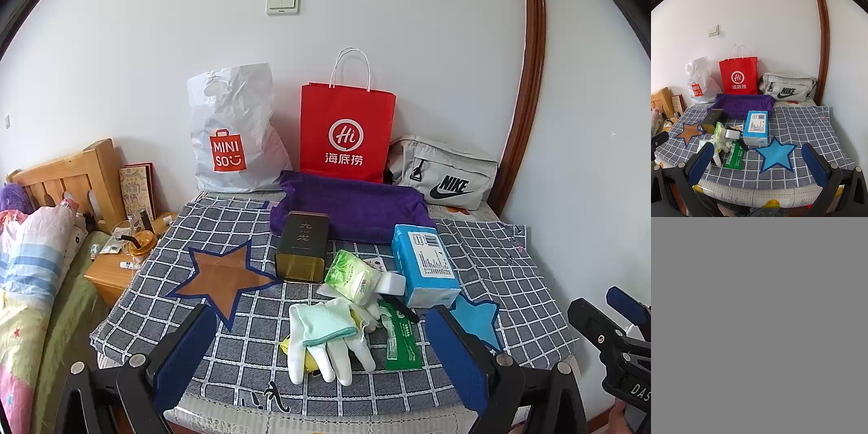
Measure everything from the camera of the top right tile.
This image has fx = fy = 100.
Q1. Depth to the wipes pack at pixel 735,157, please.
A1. Roughly 32.5 centimeters.

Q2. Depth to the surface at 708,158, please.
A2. Roughly 8.6 centimeters.

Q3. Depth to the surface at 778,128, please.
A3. Roughly 45.9 centimeters.

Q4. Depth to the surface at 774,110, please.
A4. Roughly 58.4 centimeters.

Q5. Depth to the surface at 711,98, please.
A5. Roughly 64.8 centimeters.

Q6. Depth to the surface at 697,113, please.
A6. Roughly 57.2 centimeters.

